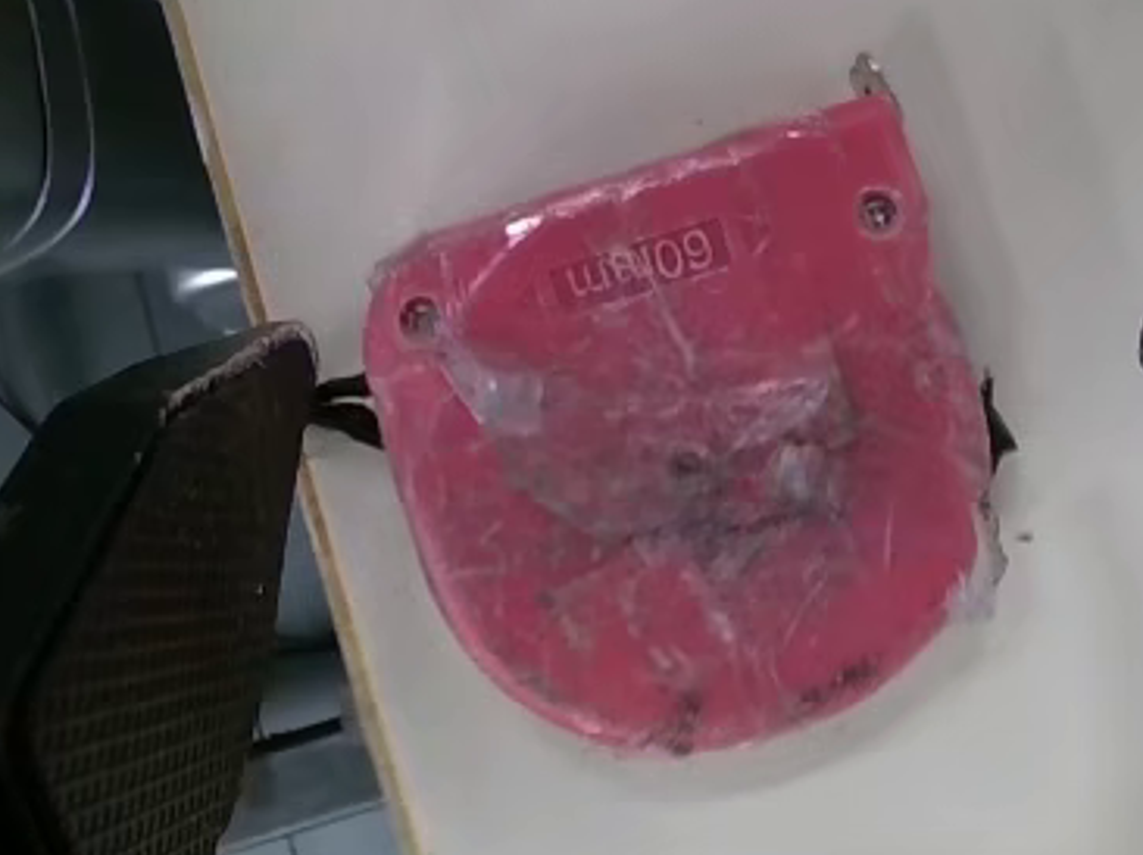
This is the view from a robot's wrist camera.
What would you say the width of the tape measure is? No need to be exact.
0.06 m
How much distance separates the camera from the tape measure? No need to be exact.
0.11 m
